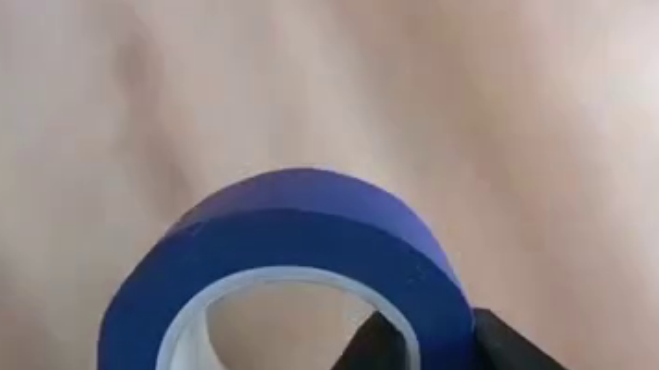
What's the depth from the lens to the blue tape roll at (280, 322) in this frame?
Along the camera's viewing axis, the blue tape roll at (280, 322) is 14.3 cm out.
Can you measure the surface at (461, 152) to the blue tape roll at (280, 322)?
Between the surface at (461, 152) and the blue tape roll at (280, 322), the distance is 6.2 cm.
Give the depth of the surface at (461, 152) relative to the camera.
From the lens, the surface at (461, 152) is about 15.2 cm away.
